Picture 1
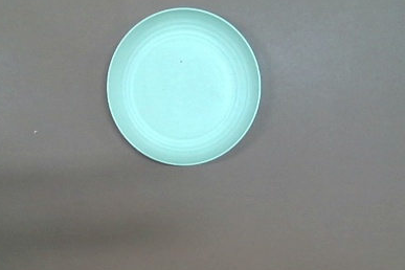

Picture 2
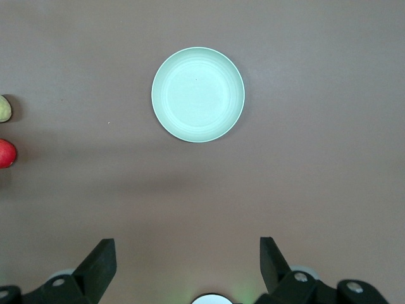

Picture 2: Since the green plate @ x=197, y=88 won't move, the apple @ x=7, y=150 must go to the right in the image to meet it.
